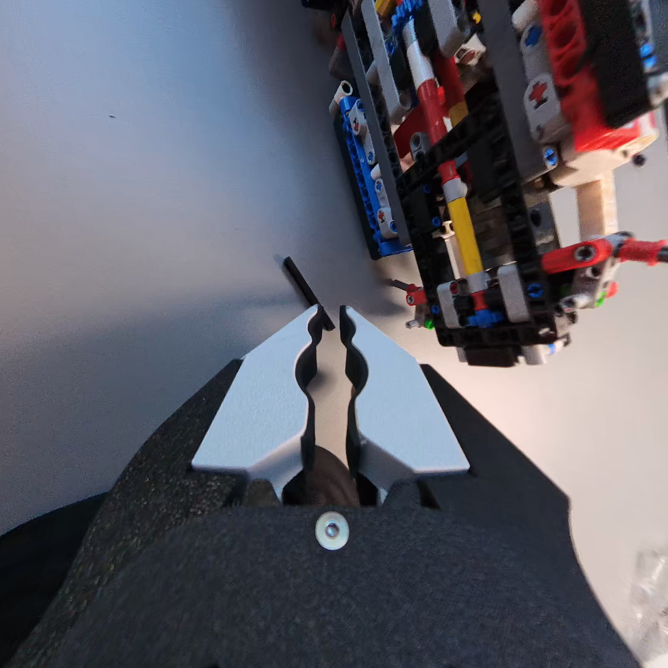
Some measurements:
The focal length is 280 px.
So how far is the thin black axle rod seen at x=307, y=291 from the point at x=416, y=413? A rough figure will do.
0.10 m.

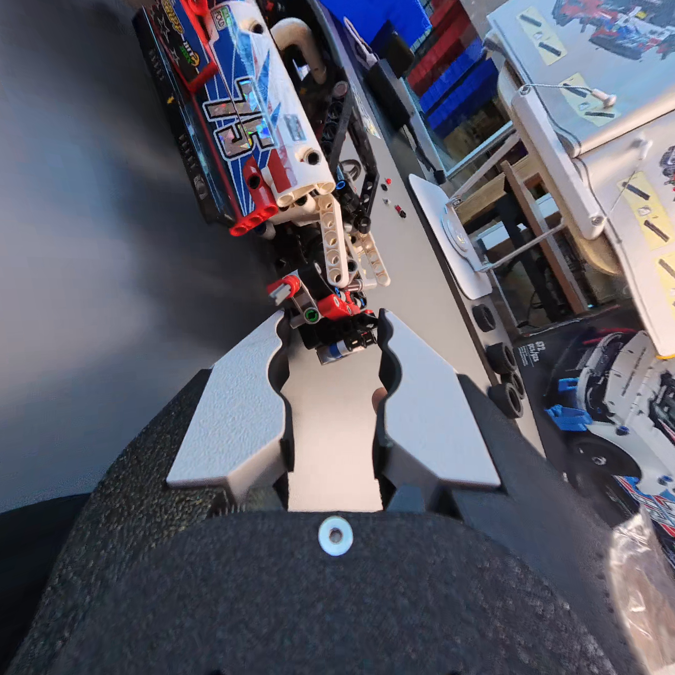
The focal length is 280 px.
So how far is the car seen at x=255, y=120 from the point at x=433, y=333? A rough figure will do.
0.26 m.

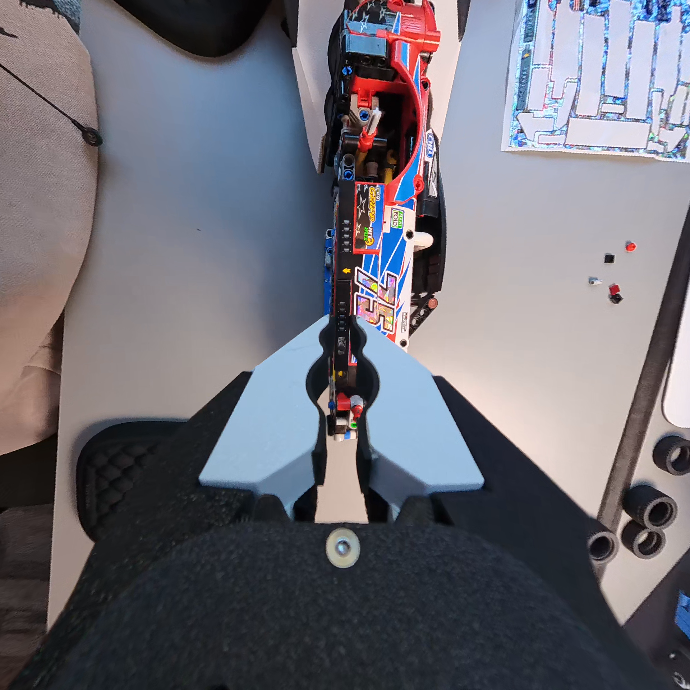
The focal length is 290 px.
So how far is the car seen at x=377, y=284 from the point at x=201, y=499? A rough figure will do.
0.13 m.

